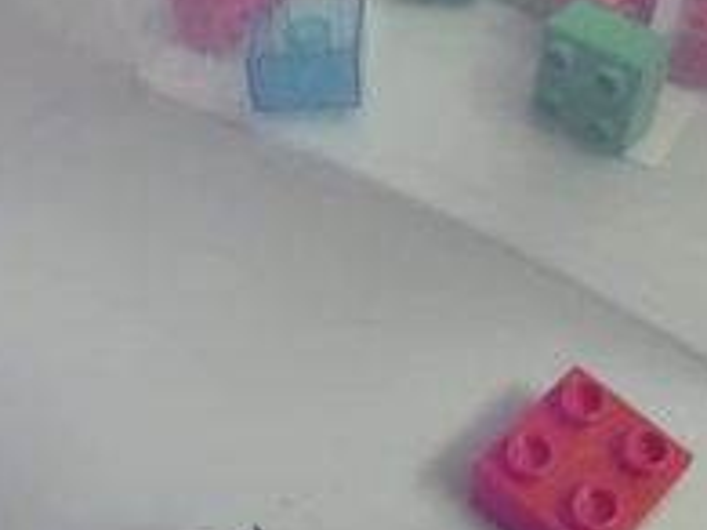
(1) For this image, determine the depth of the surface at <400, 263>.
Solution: The surface at <400, 263> sits about 20.7 cm away.
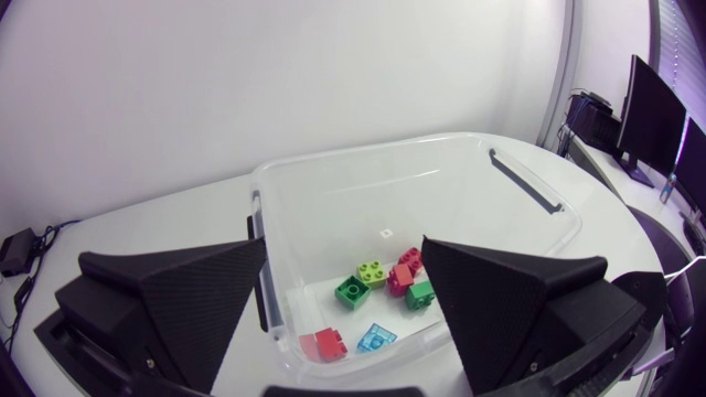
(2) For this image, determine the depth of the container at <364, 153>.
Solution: The container at <364, 153> sits about 24.7 cm away.
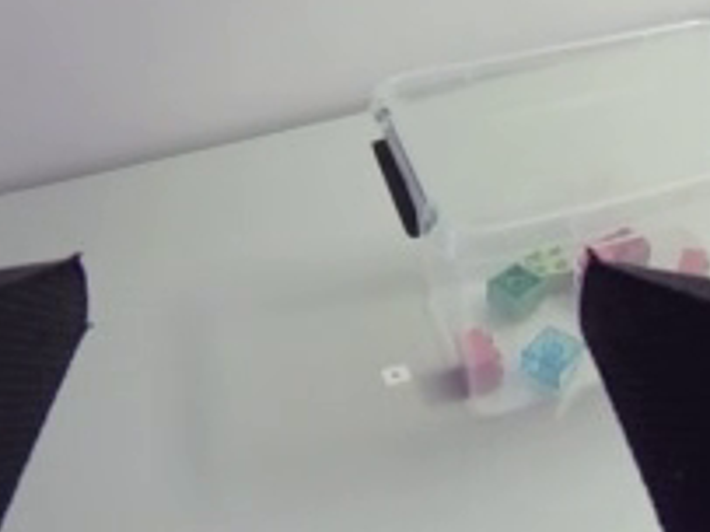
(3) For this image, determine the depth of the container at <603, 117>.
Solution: The container at <603, 117> sits about 56.2 cm away.
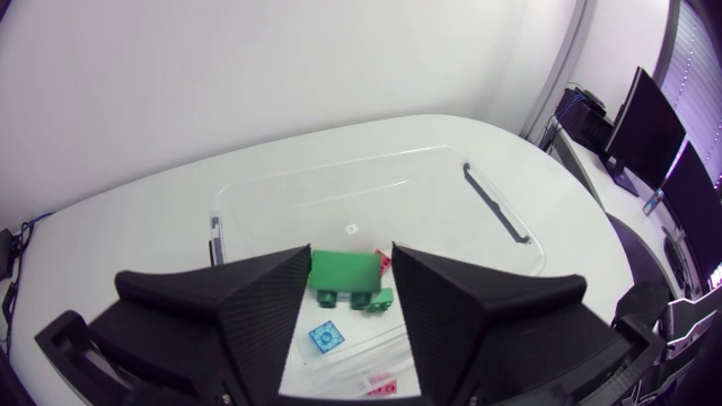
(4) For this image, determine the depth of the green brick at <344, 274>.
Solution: The green brick at <344, 274> sits about 10.5 cm away.
